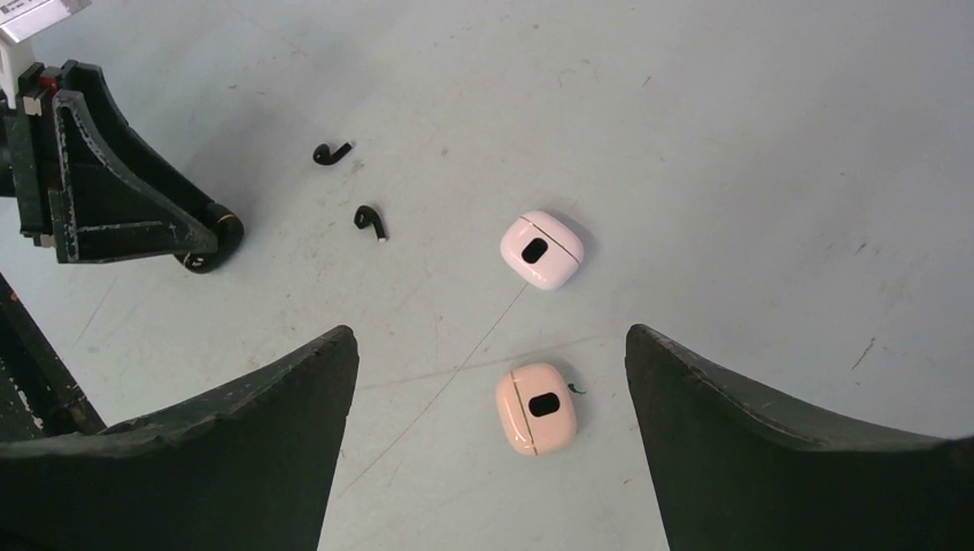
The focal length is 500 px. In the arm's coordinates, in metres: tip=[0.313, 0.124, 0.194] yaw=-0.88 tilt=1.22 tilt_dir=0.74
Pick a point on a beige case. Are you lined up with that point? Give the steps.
Beige case: at (535, 408)
Spot straight below the gripper: (526, 390)
Error right in the picture ≈ 0.005 m
Error up in the picture ≈ -0.011 m
Picture right, in the arm's axes = (cos(yaw), sin(yaw)) = (cos(-0.88), sin(-0.88)) = (0.637, -0.771)
Picture up, in the arm's axes = (-sin(yaw), cos(yaw)) = (0.771, 0.637)
Move = error right × picture right + error up × picture up = 0.005 × (0.637, -0.771) + (-0.011) × (0.771, 0.637) = (-0.005, -0.011) m
Goal = tip + move = (0.313, 0.124) + (-0.005, -0.011) = (0.308, 0.113) m
Length of the move = √((-0.005)² + (-0.011)²) = 0.012 m
Lined up (within 0.02 m)? 0.012 < 0.02, so yes
